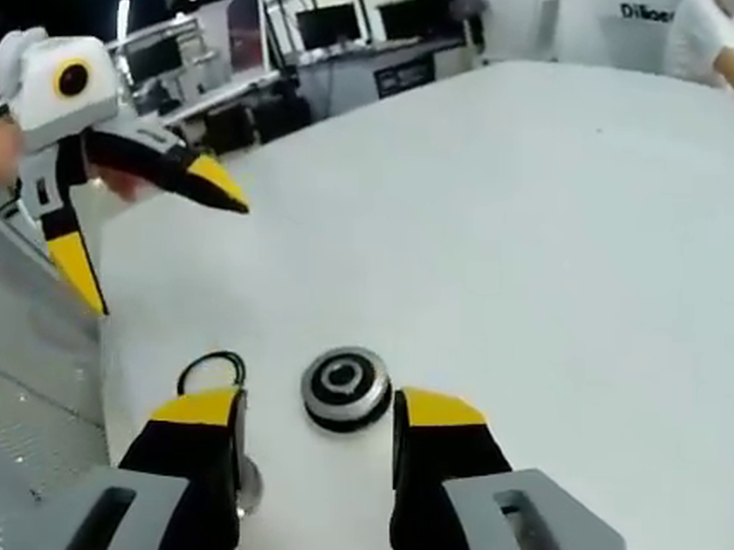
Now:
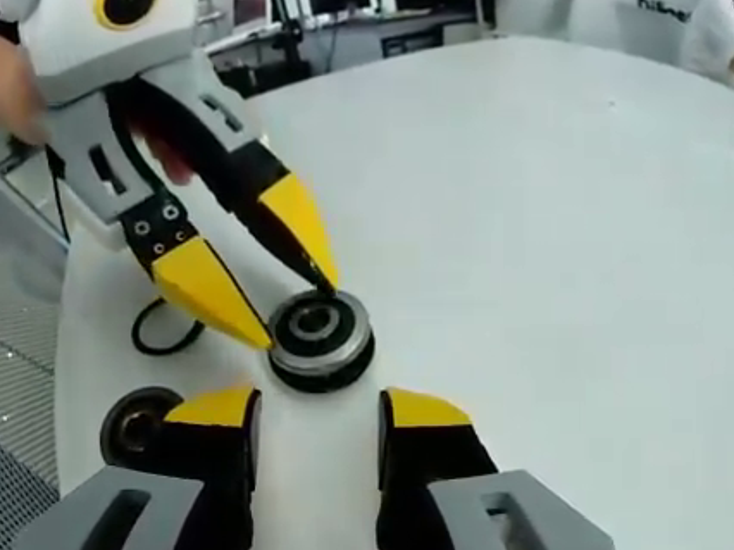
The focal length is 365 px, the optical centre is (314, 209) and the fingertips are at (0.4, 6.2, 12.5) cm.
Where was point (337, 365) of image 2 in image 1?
[363, 410]
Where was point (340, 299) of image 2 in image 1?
[362, 355]
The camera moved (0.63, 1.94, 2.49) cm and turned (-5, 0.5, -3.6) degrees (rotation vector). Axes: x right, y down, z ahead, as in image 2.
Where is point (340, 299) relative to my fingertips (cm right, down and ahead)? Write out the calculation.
In image 1: (362, 355)
Lens distortion: too large to triangulate
Depth ≈ 14.5 cm
Right of the camera = (x − centre x) × depth / focal length = (340 − 314) × 14.5 / 365 = 1.0 cm
Down from the camera = (y − centre y) × depth / focal length = (299 − 209) × 14.5 / 365 = 3.6 cm
From the fingertips = (right, down, depth) − fingertips = (1.0, 3.6, 14.5) − (0.4, 6.2, 12.5) = (0.6, -2.6, 2.0) cm
Between the fingers? no
